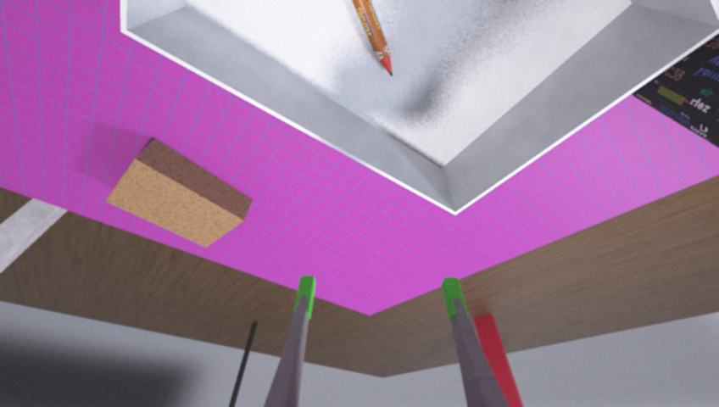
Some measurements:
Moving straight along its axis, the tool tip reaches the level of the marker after 16 centimeters.
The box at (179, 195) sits 27 centimeters from the gripper's fingertips.
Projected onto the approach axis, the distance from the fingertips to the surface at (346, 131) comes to 14 centimeters.
